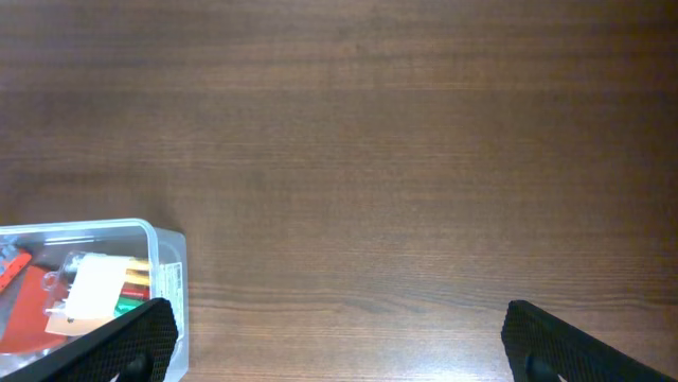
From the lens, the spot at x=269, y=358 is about 15.6 inches away.
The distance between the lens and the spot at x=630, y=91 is 17.7 inches.
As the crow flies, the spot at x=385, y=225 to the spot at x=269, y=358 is 8.1 inches.
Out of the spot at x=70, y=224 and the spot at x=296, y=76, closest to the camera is the spot at x=70, y=224.
